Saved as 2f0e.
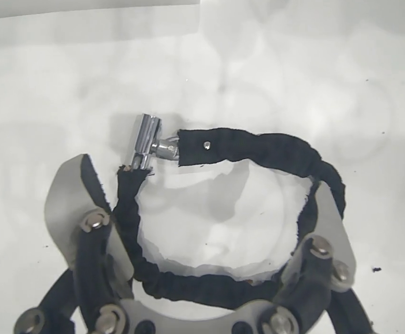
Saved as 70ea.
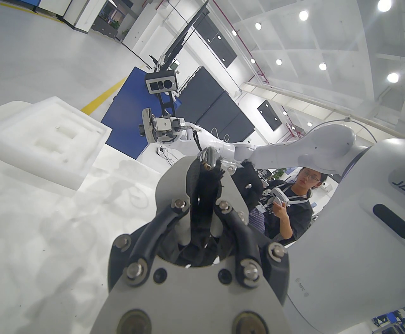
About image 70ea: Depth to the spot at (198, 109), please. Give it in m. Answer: 3.721 m.
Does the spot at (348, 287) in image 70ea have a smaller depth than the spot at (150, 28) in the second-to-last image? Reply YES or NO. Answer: NO.
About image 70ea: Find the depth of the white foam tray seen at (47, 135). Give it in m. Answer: 0.354 m.
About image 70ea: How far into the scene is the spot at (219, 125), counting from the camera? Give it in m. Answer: 3.935 m.
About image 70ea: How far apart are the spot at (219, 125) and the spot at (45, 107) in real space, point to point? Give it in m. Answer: 3.827 m.
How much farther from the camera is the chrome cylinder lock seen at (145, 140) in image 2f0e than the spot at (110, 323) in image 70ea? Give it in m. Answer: 0.152 m.
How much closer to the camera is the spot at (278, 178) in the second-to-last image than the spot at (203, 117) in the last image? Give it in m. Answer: 3.571 m.
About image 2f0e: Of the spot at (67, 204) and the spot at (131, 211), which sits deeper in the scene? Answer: The spot at (131, 211).
